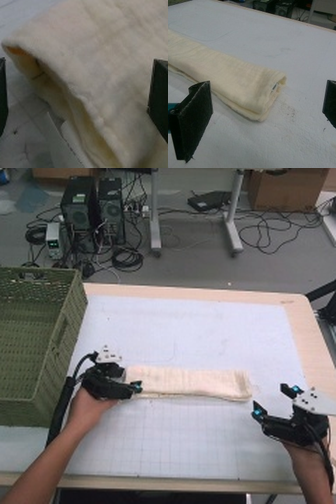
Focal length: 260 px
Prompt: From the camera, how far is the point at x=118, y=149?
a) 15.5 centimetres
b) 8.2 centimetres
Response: b

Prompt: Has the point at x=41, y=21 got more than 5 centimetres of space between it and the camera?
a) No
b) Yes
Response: b

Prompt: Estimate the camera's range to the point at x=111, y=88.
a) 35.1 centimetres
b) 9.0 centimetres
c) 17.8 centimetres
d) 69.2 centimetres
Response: b

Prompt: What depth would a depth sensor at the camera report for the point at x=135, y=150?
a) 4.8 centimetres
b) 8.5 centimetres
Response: b

